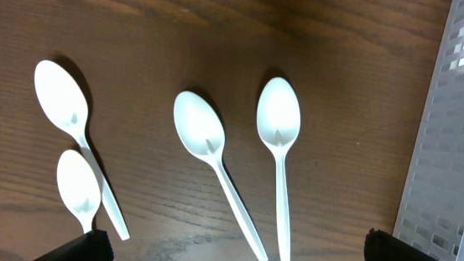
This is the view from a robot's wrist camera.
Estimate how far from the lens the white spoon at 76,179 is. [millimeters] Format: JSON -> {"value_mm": 236}
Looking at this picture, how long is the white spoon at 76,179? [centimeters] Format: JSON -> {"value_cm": 6.2}
